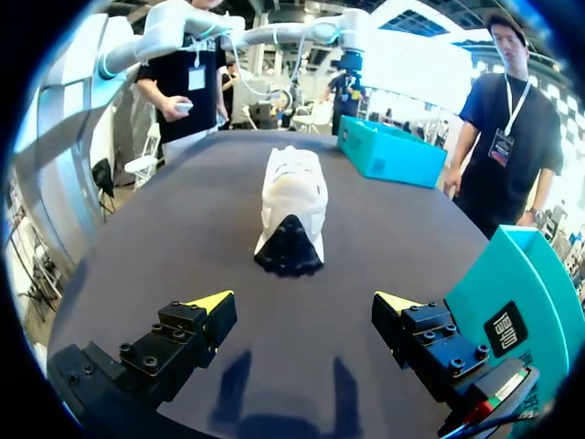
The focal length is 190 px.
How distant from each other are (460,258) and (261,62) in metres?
5.638

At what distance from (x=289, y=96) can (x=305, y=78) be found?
278.0 centimetres

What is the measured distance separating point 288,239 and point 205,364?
154mm

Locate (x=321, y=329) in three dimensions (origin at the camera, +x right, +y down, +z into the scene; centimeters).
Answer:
(1.7, 11.2, 18.4)

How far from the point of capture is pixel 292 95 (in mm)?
2978

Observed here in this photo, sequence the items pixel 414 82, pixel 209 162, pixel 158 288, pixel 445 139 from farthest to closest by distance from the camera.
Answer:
pixel 445 139 → pixel 414 82 → pixel 209 162 → pixel 158 288

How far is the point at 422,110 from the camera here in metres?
4.093

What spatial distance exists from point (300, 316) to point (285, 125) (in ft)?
12.917

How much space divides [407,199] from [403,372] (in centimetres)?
42.8

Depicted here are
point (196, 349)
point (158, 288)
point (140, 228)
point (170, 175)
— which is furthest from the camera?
point (170, 175)

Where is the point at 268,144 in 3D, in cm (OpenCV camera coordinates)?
(-14.8, -31.9, 71.4)

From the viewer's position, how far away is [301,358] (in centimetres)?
15.6

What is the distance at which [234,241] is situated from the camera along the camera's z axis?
27.6 centimetres

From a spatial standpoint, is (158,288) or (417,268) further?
(417,268)

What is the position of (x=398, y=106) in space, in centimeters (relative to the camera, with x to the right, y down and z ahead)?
(272.5, -347.6, 440.3)

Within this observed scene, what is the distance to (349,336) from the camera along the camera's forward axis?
180 mm

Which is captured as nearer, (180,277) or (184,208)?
(180,277)

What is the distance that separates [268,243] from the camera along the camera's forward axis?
22.4 centimetres

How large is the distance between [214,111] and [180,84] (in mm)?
270

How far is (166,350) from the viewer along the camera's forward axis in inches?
1.77

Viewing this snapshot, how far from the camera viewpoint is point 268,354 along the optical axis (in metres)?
0.156

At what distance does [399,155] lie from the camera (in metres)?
0.498

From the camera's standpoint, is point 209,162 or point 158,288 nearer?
point 158,288
